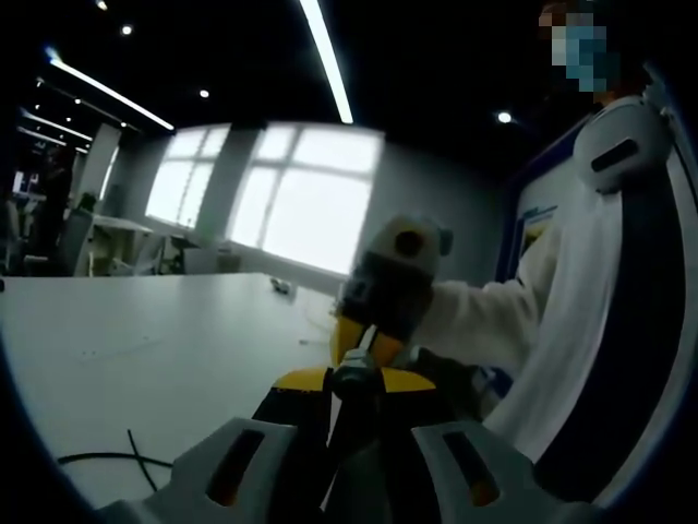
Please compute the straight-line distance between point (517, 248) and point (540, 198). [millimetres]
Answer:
540 mm
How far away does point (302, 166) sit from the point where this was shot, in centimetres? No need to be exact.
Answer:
252 cm
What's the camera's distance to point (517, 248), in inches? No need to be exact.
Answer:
70 in
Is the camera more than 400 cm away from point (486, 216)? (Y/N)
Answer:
N
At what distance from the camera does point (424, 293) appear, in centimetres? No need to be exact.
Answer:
23 cm
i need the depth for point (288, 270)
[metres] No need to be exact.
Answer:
2.54 m
